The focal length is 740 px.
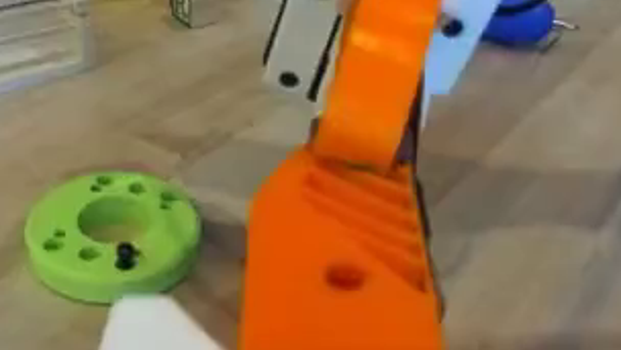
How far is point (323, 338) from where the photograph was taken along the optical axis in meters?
0.116

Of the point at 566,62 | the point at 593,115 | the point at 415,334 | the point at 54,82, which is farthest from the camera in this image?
the point at 566,62

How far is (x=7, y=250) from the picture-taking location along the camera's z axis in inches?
15.32

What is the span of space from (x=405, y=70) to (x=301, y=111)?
0.368m

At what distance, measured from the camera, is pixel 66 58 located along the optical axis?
53.5cm

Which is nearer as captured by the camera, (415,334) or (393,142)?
(415,334)

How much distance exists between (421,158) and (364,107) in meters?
0.343

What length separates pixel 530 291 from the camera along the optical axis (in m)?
0.410

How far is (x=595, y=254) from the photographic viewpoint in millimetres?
444

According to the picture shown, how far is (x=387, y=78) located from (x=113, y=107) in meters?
0.374

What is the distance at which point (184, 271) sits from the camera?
382mm

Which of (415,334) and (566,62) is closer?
(415,334)

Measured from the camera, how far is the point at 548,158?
52.5cm

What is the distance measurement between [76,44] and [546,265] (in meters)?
0.351

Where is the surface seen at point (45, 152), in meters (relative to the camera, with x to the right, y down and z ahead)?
(-0.163, -0.014, 0.460)

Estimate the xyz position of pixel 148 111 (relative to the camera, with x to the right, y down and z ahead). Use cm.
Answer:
(-11.1, -4.3, 51.2)

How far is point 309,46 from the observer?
265 millimetres

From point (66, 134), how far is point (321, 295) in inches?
15.37

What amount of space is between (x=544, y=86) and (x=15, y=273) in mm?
431

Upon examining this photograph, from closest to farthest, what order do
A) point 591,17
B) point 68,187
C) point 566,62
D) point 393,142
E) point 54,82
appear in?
1. point 393,142
2. point 68,187
3. point 54,82
4. point 566,62
5. point 591,17

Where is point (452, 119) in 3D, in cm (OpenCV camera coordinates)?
(10.5, -4.0, 55.1)

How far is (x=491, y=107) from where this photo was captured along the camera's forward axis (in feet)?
1.876
